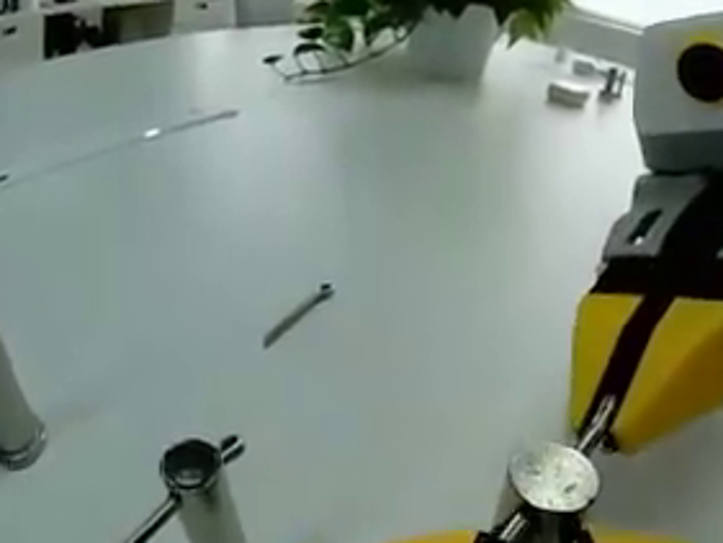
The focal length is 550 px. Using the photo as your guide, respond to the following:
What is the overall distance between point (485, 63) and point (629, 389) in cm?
81.2

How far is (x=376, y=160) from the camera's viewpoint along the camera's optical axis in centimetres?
45.1

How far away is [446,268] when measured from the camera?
0.30m

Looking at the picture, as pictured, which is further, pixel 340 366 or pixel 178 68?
pixel 178 68

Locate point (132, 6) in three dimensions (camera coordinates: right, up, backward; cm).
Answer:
(-162.2, 168.1, -307.3)

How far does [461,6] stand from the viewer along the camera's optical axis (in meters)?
0.71

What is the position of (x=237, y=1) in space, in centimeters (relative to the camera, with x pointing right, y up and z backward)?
(-42.6, 80.5, -150.4)

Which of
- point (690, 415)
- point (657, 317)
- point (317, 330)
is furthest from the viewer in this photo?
point (317, 330)

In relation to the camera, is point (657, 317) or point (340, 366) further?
point (340, 366)

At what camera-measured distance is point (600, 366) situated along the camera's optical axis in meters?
0.13

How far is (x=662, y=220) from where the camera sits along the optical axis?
173mm

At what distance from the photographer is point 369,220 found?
1.151 feet

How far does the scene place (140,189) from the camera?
1.215ft

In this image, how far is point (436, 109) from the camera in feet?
2.11

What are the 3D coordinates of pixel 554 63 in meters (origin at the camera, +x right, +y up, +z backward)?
(0.476, 0.553, -1.288)

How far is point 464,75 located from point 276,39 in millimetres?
458

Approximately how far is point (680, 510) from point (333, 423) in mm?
135

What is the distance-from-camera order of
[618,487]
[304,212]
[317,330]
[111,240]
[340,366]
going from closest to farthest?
[618,487], [340,366], [317,330], [111,240], [304,212]

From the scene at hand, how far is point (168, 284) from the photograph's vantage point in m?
0.27

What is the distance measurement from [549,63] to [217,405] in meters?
1.33

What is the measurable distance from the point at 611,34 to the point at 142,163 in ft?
7.54

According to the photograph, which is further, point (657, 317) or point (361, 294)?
point (361, 294)

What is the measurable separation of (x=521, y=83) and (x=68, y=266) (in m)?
0.83
